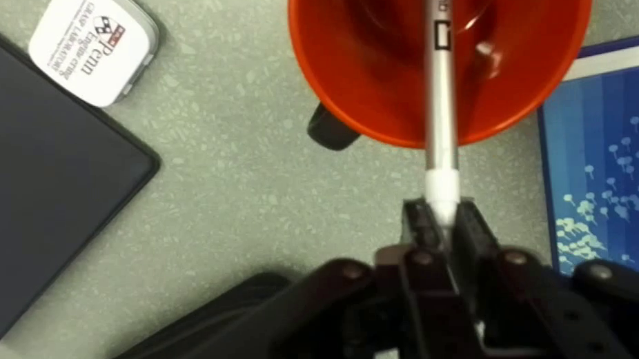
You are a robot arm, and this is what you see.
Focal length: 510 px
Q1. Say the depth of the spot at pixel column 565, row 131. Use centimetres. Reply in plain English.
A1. In this image, the depth of the spot at pixel column 565, row 131 is roughly 21.4 centimetres.

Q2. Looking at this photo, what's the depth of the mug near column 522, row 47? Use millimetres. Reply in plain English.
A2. The mug near column 522, row 47 has a depth from the camera of 177 millimetres.

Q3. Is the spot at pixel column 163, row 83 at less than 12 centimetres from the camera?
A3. No.

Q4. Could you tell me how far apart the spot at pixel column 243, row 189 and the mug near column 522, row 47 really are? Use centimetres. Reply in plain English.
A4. Going straight from the spot at pixel column 243, row 189 to the mug near column 522, row 47 covers 18.3 centimetres.

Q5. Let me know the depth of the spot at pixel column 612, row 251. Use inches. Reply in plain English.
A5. Along the camera's viewing axis, the spot at pixel column 612, row 251 is 9.7 inches out.

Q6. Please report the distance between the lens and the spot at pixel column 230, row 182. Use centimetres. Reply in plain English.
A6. The depth of the spot at pixel column 230, row 182 is 30.4 centimetres.

